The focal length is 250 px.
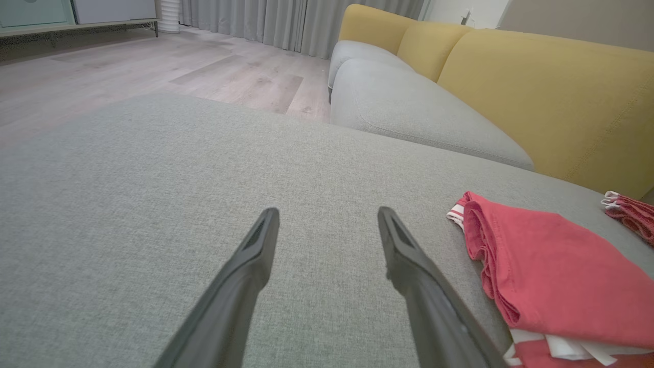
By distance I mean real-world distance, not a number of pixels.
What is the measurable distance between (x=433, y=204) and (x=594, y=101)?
2.333 ft

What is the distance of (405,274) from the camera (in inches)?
3.10

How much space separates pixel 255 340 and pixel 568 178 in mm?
902

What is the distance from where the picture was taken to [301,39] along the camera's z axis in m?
3.296

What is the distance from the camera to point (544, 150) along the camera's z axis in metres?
0.728

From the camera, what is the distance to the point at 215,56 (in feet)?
7.200

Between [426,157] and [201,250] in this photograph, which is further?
[426,157]

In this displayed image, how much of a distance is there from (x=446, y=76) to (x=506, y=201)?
1.406 meters

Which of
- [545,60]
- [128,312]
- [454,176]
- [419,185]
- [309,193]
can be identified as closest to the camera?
[128,312]

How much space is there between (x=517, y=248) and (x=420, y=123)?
516mm

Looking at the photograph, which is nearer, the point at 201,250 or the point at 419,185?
the point at 201,250

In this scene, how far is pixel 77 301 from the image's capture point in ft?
0.478

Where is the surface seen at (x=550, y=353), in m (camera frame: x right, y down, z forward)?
(0.154, 0.109, 0.162)

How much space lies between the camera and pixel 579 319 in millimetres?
168

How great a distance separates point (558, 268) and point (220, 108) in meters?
0.471

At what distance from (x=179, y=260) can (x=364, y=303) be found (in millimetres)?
138

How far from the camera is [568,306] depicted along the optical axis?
175mm

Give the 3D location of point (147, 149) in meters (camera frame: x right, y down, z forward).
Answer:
(-0.197, -0.050, 0.269)

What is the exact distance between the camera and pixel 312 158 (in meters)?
0.317

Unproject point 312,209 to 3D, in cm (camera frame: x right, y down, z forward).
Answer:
(-1.4, 1.4, 24.2)

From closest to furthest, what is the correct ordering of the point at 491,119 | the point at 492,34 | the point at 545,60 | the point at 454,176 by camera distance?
1. the point at 454,176
2. the point at 545,60
3. the point at 491,119
4. the point at 492,34

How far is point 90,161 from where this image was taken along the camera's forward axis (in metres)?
0.239

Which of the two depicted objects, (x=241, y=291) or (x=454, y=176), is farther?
(x=454, y=176)
